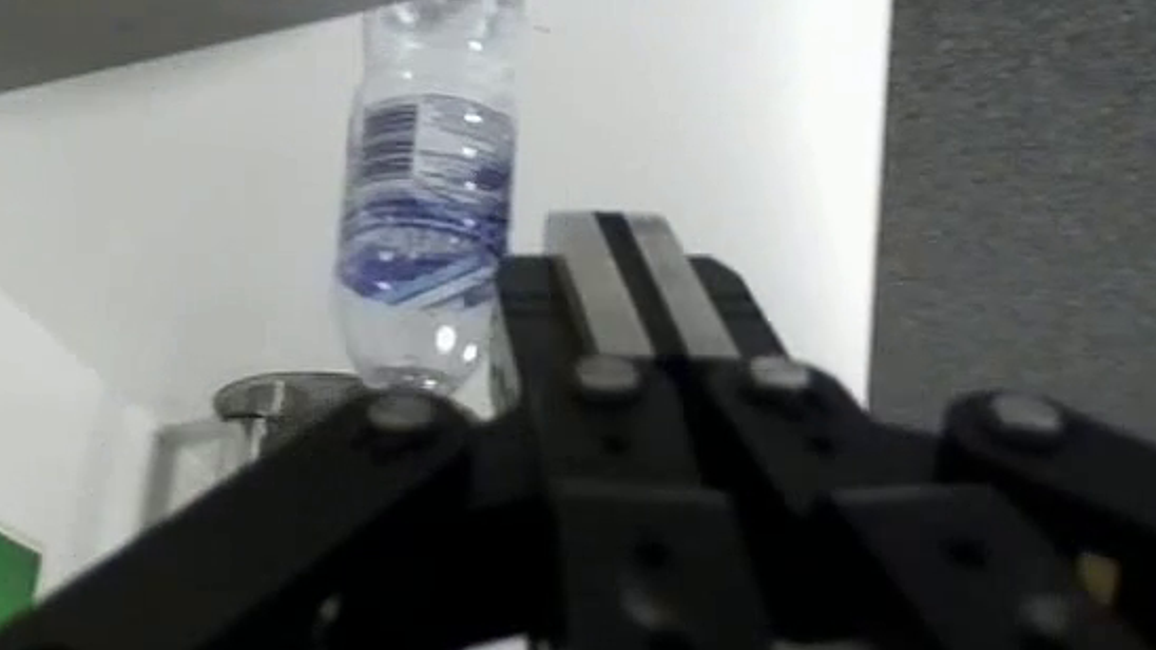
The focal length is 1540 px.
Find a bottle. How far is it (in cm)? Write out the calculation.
Pixel: (425, 205)
Opposite edges: (347, 172), (508, 190)
Apparent span = √((508 − 347)² + (190 − 172)²) = 162 px
Physical span ≈ 7.1 cm
Distance = focal length × physical span / apparent span = 1540 × 7.1 / 162 = 67.5 cm
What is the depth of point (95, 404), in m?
1.35
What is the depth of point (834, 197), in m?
0.95
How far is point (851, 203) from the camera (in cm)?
95.4
